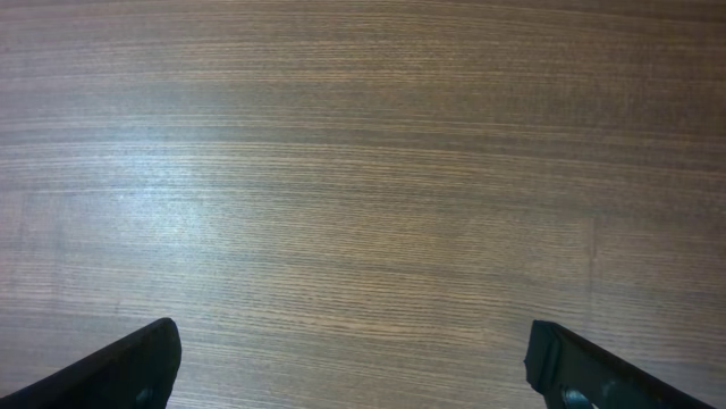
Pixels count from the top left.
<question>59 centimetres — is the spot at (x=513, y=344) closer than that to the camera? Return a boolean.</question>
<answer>True</answer>
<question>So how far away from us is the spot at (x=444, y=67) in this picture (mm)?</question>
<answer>About 306 millimetres.</answer>
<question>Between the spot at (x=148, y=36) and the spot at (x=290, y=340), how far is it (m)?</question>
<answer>About 0.302 metres.</answer>
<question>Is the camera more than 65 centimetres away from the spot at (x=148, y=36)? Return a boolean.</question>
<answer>False</answer>
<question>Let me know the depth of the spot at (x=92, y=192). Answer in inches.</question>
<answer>About 12.8 inches.</answer>
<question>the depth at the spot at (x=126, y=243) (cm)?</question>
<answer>About 31.5 centimetres.</answer>
